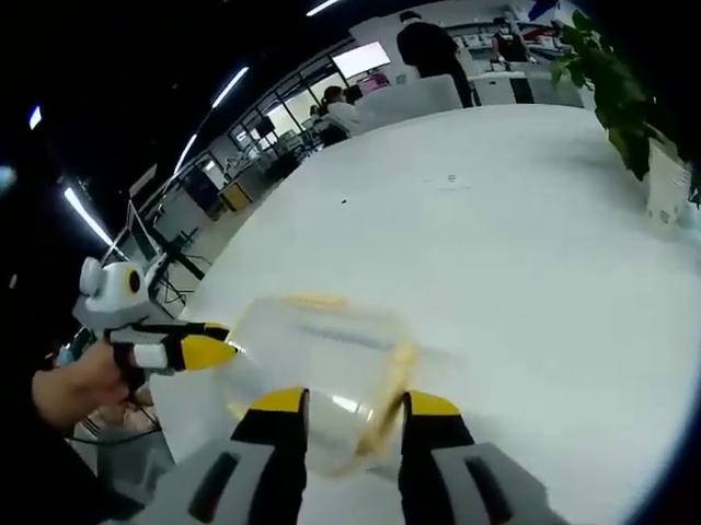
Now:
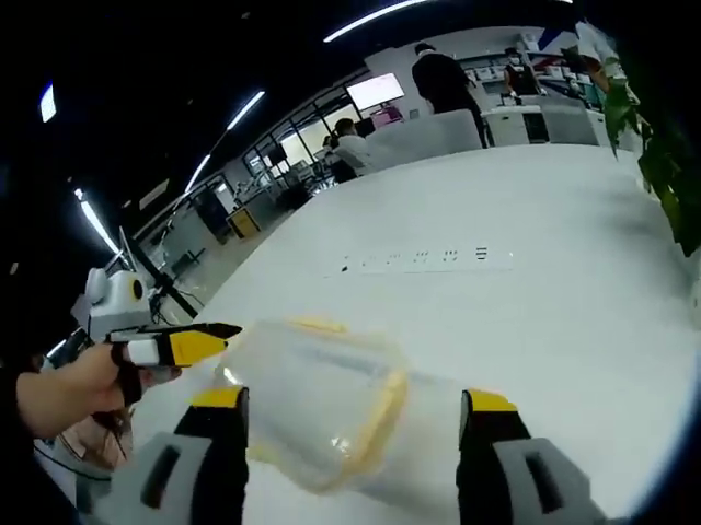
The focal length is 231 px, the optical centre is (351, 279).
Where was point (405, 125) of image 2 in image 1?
[392, 90]
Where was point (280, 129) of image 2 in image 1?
[266, 102]
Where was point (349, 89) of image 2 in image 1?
[335, 58]
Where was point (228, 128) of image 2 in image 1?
[213, 106]
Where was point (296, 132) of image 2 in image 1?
[282, 104]
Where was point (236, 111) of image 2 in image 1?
[220, 88]
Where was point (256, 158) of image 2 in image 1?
[243, 132]
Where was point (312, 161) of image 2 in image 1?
[300, 130]
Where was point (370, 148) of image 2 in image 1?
[358, 114]
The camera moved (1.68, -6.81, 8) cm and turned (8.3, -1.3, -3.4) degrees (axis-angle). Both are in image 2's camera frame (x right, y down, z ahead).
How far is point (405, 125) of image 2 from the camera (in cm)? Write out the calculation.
Same point in image 1: (392, 90)
Lens distortion: too large to triangulate
Depth by eye ≈ 69.9 cm
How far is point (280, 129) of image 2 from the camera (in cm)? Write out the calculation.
Same point in image 1: (266, 102)
Lens distortion: too large to triangulate
Depth by eye ≈ 448.8 cm
